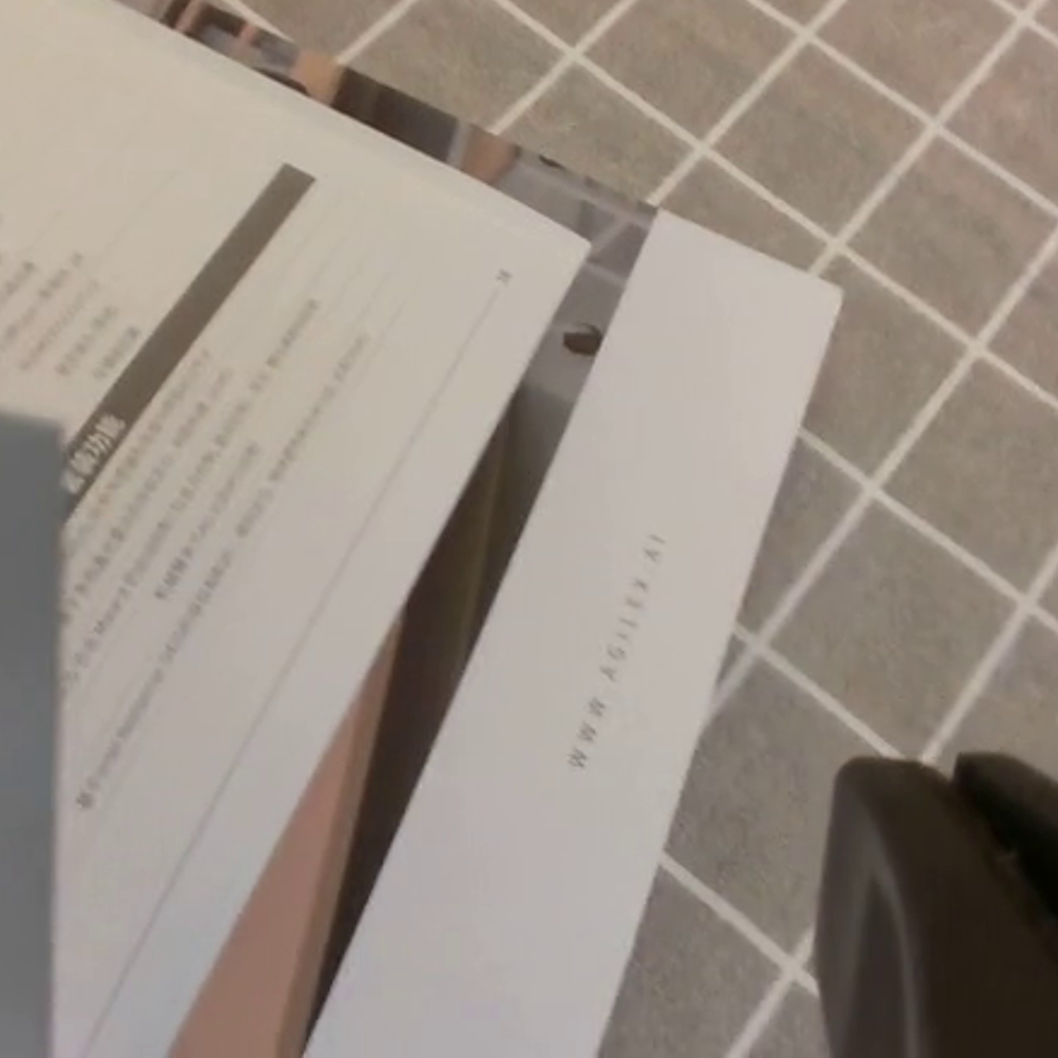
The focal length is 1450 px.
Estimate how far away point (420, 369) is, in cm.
29.8
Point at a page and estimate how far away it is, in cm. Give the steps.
Position in the image: (492, 938)
Opposite edges: (482, 632), (702, 724)
Span in pixels = √((702 − 482)² + (724 − 632)²) = 238 px
Actual span ≈ 4.6 cm
Distance from the camera = focal length × actual span ÷ span in pixels = 1450 × 4.6 ÷ 238 = 28.0 cm
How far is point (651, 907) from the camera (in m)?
0.279
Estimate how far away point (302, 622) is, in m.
0.263
